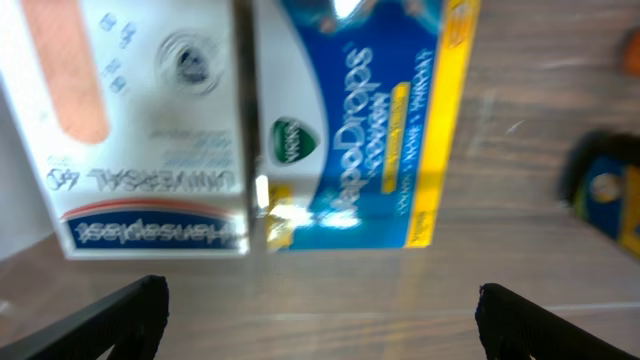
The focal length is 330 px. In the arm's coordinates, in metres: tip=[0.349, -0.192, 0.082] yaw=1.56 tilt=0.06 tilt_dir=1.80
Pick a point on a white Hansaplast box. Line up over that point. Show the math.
White Hansaplast box: pixel (118, 66)
Going straight down, the gripper lands at: (311, 203)
Error right in the picture ≈ -0.065 m
Error up in the picture ≈ 0.059 m
Picture right, in the arm's axes = (cos(yaw), sin(yaw)) = (cos(1.56), sin(1.56)) = (0.011, 1.000)
Picture up, in the arm's axes = (-sin(yaw), cos(yaw)) = (-1.000, 0.011)
Move = error right × picture right + error up × picture up = -0.065 × (0.011, 1.000) + 0.059 × (-1.000, 0.011) = (-0.060, -0.064) m
New position = tip + move = (0.349, -0.192) + (-0.060, -0.064) = (0.289, -0.256) m
Length of the move = √((-0.060)² + (-0.064)²) = 0.088 m
Lined up before the move (within 0.02 m)? 0.088 ≥ 0.02, so no
